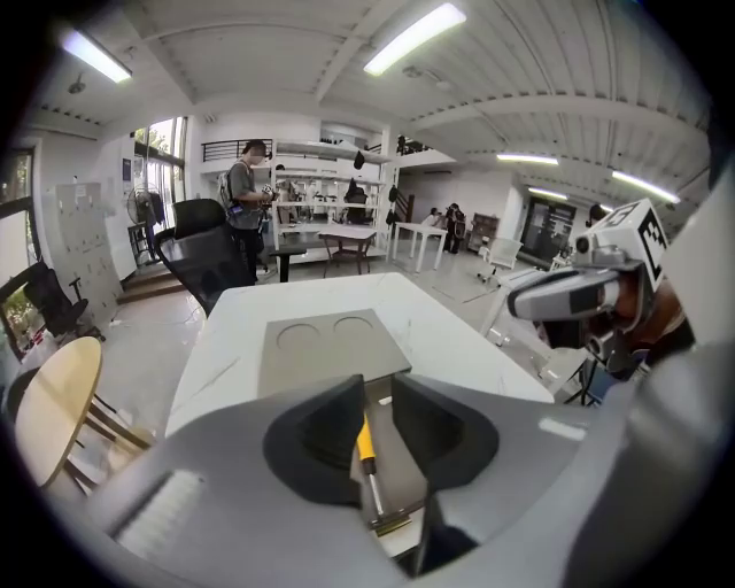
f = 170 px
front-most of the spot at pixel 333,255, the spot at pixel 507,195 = the spot at pixel 333,255
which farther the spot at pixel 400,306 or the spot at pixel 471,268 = the spot at pixel 471,268
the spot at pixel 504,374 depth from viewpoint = 0.3 m
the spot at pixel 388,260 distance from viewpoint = 3.5 m
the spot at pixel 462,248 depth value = 5.4 m
